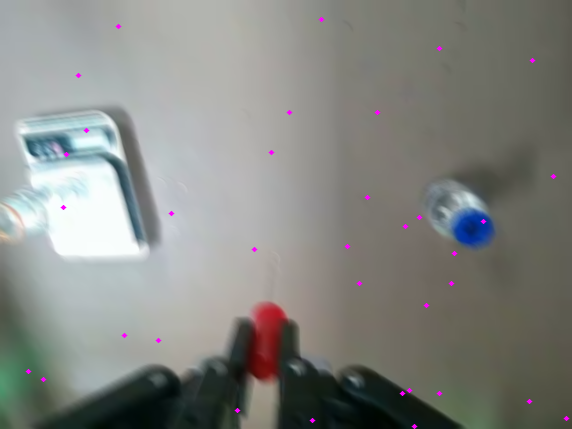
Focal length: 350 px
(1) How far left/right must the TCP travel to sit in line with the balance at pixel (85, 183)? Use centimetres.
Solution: 26.6 cm left
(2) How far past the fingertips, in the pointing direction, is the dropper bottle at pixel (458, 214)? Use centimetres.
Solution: 19.5 cm
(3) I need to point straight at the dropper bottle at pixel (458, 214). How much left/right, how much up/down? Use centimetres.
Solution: 18.0 cm right, then 3.3 cm up
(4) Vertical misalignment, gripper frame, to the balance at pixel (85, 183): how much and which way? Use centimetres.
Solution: 6.2 cm up
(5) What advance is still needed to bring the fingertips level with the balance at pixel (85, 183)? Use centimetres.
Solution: 31.9 cm
